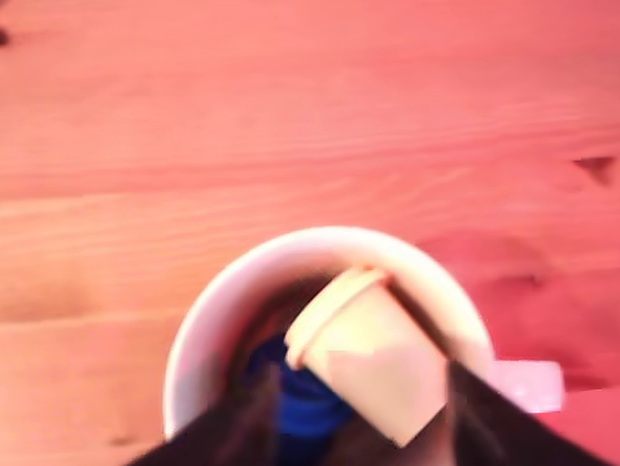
In camera coordinates, the spot at [29, 118] has a depth of 239 millimetres.
From the viewpoint of this photo, the cream coffee capsule near [365, 351] is 145 millimetres away.
Measured from the camera, the farther of the spot at [192, 74] and the spot at [9, 454] is the spot at [192, 74].
From the look of it, the spot at [13, 412] is 215 millimetres from the camera.
The spot at [551, 116] has a depth from the camera of 245 millimetres.
As the crow flies, the cream coffee capsule near [365, 351] to the spot at [551, 116] is 154 millimetres.
